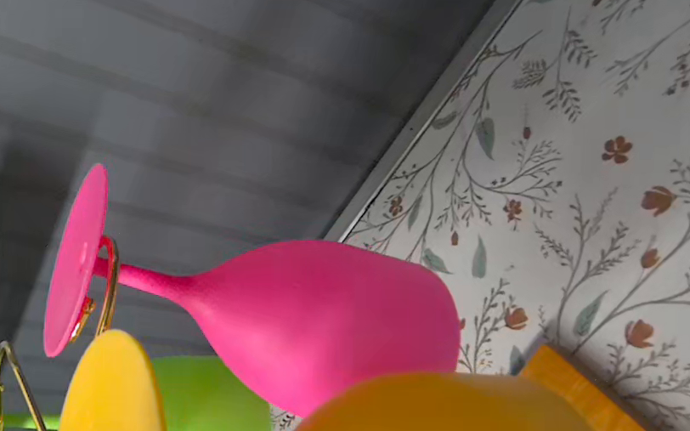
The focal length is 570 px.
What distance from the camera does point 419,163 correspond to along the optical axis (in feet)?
1.801

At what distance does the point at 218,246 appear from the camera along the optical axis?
59.8 cm

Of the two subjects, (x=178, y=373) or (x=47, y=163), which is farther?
(x=47, y=163)

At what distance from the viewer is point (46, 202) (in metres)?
0.469

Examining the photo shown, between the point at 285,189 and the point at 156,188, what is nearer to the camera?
the point at 156,188

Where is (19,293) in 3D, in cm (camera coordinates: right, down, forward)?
(-32.7, 7.3, 51.7)

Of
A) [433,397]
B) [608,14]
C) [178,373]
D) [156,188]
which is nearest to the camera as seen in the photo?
[433,397]

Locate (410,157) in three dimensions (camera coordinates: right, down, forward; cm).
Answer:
(5.0, -4.6, 55.9)

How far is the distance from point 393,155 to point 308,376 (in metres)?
0.363

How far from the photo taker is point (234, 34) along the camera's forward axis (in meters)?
0.461

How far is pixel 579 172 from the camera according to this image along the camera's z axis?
44.9 cm

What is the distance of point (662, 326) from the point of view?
394 millimetres

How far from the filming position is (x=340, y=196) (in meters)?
0.627

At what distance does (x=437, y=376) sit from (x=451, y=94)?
379 mm

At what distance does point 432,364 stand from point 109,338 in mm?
158

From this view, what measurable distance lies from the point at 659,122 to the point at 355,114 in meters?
0.229

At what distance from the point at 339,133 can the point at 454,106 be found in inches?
3.94

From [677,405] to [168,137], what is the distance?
38.1 cm

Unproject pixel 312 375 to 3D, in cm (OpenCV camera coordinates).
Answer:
(-1.5, 6.2, 24.1)

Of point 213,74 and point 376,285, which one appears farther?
point 213,74

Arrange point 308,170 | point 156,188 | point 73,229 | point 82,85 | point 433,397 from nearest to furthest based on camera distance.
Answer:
point 433,397 → point 73,229 → point 82,85 → point 156,188 → point 308,170

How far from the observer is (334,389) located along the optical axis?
0.246m

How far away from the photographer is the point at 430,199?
53.3cm
